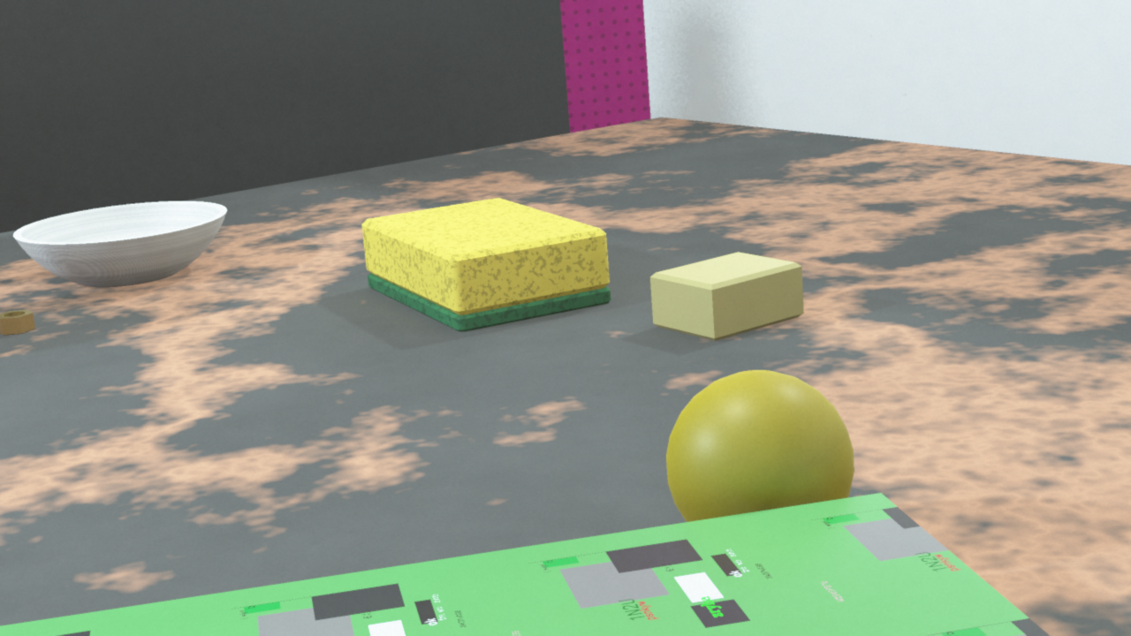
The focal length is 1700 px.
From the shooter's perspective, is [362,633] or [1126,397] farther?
[1126,397]

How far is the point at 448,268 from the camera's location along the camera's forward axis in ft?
2.010

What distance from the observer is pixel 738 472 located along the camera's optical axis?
1.215ft

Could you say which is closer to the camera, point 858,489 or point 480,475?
point 858,489

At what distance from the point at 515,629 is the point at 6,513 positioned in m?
0.204

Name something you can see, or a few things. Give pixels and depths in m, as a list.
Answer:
- nut (17, 322): 0.666 m
- block (726, 295): 0.575 m

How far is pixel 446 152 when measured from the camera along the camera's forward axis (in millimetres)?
1202

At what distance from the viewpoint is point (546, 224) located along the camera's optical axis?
25.63 inches

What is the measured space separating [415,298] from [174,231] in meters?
0.133

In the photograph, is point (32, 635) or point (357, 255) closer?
point (32, 635)

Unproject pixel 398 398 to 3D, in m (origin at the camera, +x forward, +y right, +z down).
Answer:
(0.540, -0.053, 0.026)

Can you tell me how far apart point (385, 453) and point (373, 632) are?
170mm

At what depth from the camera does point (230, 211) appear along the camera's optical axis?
904mm

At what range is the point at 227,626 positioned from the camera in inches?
12.90

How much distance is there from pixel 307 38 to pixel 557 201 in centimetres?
34.2

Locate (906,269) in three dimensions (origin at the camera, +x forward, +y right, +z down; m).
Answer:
(0.656, 0.131, -0.019)

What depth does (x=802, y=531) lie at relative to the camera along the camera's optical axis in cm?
35.2

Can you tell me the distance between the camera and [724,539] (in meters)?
0.351
